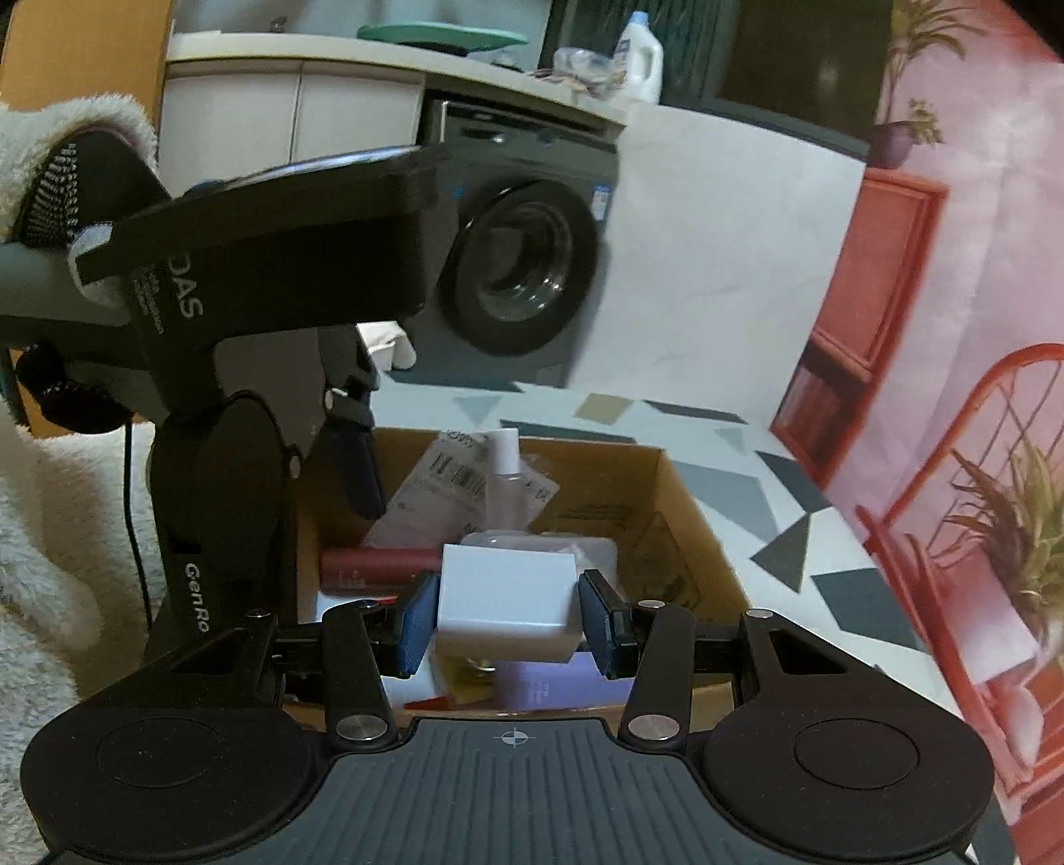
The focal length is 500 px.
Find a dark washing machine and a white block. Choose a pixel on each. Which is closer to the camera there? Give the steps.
Dark washing machine: pixel (526, 187), depth ≈ 106.4 cm
White block: pixel (507, 605), depth ≈ 12.4 cm
Depths: 12.4 < 106.4
Closer: white block
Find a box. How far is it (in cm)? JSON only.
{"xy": [626, 494], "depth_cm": 29.6}
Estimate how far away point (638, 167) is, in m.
1.21
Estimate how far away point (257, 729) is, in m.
0.05
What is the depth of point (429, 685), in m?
0.23
